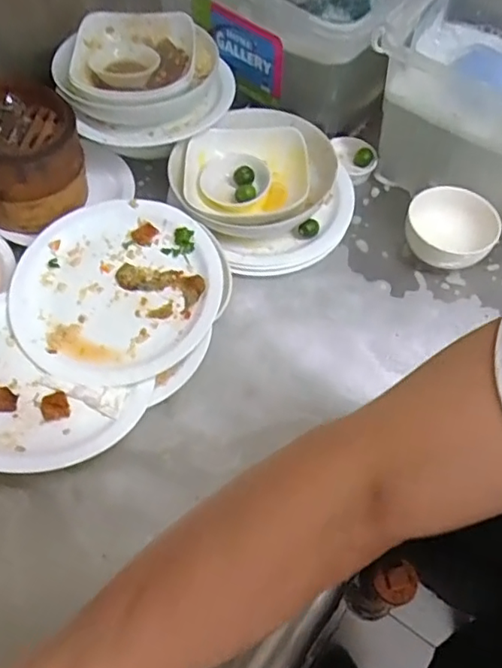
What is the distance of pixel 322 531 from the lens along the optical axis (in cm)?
28.8

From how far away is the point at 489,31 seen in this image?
0.809 meters

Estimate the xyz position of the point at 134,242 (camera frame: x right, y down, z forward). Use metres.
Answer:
(-0.137, -0.108, 0.683)

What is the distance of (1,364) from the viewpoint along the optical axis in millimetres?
605

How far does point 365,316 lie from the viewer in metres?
0.691

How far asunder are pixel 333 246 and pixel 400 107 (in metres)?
0.184

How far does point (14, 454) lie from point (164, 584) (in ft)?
0.976

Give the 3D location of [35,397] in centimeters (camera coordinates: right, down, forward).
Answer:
(-21.8, 6.4, 58.4)

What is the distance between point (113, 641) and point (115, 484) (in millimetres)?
279

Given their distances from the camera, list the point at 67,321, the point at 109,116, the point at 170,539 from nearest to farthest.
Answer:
the point at 170,539
the point at 67,321
the point at 109,116

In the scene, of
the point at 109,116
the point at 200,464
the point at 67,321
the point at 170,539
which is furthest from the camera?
the point at 109,116

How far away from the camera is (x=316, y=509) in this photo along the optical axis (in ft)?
0.930

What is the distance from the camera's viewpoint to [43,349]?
616 mm

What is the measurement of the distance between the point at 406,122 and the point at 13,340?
0.535 meters

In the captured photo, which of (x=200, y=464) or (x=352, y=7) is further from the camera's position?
(x=352, y=7)

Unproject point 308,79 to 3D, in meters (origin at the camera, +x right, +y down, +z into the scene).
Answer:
(0.077, -0.342, 0.789)

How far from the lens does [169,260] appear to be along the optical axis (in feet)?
2.195

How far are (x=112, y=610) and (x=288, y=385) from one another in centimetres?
36.6

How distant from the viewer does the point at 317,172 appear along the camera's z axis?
75.4 centimetres

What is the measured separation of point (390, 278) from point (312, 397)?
20.6cm

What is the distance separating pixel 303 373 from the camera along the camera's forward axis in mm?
647

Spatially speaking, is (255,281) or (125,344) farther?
(255,281)

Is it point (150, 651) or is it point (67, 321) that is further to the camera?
point (67, 321)
